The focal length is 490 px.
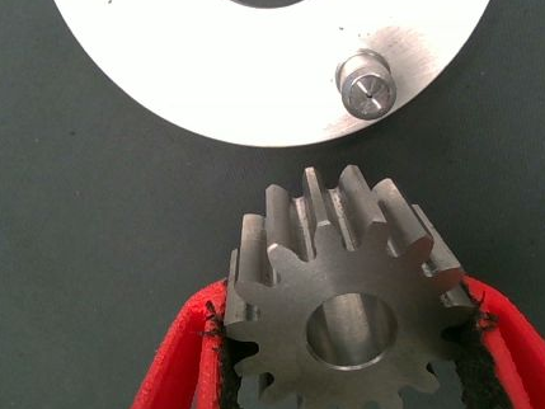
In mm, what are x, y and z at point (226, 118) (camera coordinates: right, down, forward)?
(-14, -27, 157)

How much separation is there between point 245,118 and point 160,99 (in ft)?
0.09

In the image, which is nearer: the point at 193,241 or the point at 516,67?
the point at 516,67

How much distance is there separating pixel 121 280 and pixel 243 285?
130 mm

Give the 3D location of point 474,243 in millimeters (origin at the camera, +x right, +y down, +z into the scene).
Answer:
(74, 14, 175)

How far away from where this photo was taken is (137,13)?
146 millimetres

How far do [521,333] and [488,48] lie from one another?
0.10 meters

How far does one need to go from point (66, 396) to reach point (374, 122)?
0.18 metres

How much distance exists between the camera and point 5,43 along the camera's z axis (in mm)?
162

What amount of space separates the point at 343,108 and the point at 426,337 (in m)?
0.09

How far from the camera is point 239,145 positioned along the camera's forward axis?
0.548ft

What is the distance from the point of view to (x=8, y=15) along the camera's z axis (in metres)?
0.16

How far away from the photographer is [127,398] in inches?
8.69

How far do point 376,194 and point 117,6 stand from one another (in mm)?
102

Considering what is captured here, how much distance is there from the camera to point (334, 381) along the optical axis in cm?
8.7

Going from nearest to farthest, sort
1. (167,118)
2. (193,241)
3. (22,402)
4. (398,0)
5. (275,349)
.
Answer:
(275,349) → (398,0) → (167,118) → (193,241) → (22,402)

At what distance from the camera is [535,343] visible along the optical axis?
0.07 meters

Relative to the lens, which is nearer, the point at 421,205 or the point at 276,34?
the point at 276,34

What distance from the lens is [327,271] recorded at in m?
0.08

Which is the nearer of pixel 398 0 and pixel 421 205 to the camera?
pixel 398 0

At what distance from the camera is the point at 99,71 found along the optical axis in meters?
0.16

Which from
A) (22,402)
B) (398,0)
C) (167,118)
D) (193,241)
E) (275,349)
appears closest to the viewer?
(275,349)

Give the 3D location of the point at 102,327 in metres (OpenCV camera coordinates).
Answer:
(-0.069, 0.050, 0.206)
